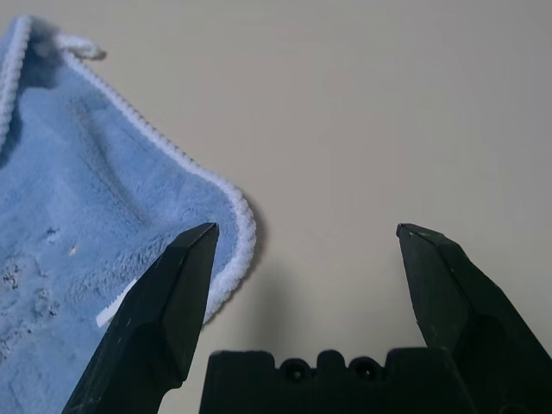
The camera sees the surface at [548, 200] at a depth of 17.0 centimeters.
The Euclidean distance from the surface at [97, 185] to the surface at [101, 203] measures 1.2 centimeters.
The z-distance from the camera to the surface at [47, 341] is 14.4 centimeters.
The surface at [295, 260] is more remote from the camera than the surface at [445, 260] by 7.3 centimeters.
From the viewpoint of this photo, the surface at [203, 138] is 19.5 centimeters away.
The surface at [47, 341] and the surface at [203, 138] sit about 12.4 centimeters from each other.
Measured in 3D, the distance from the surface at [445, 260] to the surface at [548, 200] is 12.6 centimeters.
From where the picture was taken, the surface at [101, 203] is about 17.2 centimeters away.
